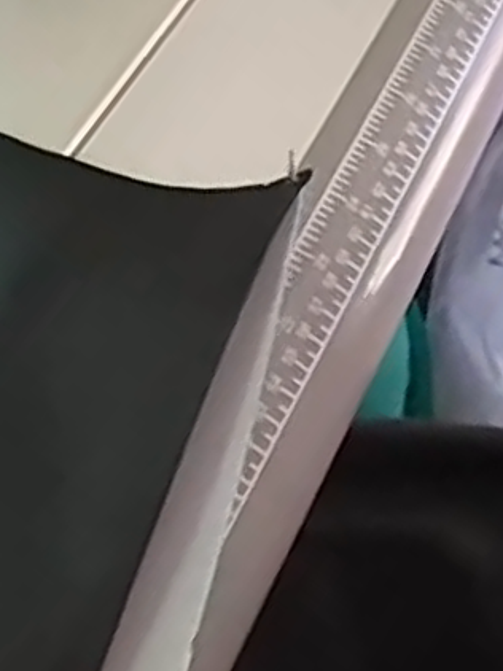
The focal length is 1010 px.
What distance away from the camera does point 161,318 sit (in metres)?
0.319

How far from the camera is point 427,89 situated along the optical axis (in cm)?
36.2

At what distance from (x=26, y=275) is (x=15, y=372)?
0.107 ft

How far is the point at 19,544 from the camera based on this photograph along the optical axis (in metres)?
0.295

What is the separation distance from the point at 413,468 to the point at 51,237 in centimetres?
20.7

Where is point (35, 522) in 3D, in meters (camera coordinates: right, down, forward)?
(-0.060, 0.051, 0.297)

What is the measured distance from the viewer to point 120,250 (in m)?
0.330

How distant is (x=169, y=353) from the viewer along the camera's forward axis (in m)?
0.312

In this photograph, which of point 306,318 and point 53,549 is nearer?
point 53,549

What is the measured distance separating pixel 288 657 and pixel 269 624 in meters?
0.016

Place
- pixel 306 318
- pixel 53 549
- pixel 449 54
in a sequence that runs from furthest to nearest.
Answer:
pixel 449 54 > pixel 306 318 > pixel 53 549

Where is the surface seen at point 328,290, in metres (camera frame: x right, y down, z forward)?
(0.025, -0.015, 0.330)

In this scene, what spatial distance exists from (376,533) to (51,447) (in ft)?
0.634

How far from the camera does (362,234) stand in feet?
1.111

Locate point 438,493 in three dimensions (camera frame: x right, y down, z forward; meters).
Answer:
(0.083, 0.070, 0.452)

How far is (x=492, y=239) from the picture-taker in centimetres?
63.6

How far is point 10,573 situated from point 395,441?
21.6 cm

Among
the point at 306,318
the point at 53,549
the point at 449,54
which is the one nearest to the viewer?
the point at 53,549

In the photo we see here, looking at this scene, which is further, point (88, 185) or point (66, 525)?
point (88, 185)

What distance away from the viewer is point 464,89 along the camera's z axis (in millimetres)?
374

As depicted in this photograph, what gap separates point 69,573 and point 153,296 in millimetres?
85

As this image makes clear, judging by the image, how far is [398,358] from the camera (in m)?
0.585

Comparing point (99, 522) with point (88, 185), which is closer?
point (99, 522)
